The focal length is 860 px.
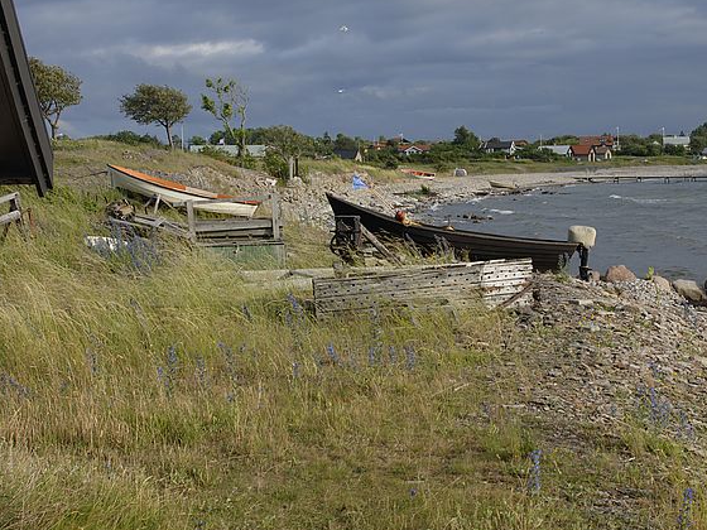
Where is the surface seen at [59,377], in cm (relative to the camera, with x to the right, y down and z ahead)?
(-303, 117, 921)

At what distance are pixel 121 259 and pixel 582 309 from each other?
289 inches

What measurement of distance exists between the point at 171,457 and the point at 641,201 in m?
66.0

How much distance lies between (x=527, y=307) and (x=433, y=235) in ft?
20.7

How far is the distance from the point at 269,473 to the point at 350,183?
179ft

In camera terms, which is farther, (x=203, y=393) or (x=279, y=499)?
(x=203, y=393)

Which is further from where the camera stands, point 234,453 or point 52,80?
point 52,80

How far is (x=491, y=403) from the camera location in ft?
28.8

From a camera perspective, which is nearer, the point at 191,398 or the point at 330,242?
the point at 191,398

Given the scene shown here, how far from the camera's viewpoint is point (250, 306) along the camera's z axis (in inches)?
477

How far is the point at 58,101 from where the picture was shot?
48.6 metres

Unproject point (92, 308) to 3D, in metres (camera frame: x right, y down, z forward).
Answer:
(-3.14, 0.53, 10.75)

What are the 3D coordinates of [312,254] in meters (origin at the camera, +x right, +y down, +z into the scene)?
(-0.90, -0.24, 19.41)

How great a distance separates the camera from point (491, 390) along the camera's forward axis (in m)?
9.26

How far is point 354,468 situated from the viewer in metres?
7.29

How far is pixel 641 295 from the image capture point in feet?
59.9

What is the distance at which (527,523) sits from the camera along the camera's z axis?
5662mm

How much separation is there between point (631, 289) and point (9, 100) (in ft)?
51.3

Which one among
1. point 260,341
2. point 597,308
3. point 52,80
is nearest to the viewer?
point 260,341

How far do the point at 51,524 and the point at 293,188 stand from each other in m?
40.1

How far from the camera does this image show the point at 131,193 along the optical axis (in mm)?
25044

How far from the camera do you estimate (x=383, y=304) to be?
12055 millimetres

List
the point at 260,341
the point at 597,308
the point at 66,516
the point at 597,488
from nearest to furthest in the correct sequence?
1. the point at 66,516
2. the point at 597,488
3. the point at 260,341
4. the point at 597,308
